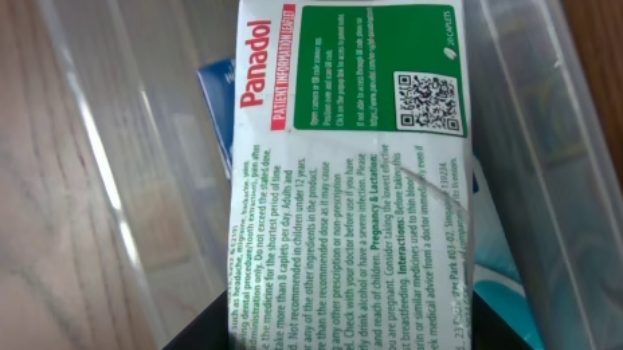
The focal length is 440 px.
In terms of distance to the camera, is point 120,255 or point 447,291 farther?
point 120,255

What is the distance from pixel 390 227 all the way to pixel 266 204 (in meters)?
0.02

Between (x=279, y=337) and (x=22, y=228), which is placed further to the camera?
(x=22, y=228)

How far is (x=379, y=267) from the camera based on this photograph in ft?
0.26

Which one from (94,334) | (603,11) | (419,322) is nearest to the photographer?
(419,322)

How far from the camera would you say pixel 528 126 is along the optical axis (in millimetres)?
207

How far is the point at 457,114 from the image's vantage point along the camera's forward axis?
0.09m

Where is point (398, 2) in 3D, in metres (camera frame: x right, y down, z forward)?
(0.019, -0.039, 0.094)

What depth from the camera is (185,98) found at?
22.3 centimetres

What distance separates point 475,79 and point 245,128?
159mm

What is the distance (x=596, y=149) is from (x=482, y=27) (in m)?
0.08

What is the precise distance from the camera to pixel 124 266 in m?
0.23

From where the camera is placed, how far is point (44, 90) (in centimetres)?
23.0

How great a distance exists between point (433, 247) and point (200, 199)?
0.545ft

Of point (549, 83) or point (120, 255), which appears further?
point (120, 255)

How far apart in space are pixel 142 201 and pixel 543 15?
0.22 m

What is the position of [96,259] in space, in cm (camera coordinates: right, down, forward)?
(-10.9, 4.3, 23.2)

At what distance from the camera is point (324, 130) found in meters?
0.09

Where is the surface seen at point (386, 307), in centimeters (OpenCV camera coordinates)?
(1.3, 2.3, 7.6)

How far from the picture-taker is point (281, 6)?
0.10 meters

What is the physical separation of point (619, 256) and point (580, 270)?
21mm

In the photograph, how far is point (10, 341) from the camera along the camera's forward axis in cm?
23.9

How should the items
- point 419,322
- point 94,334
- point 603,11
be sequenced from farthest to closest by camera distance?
point 94,334 → point 603,11 → point 419,322
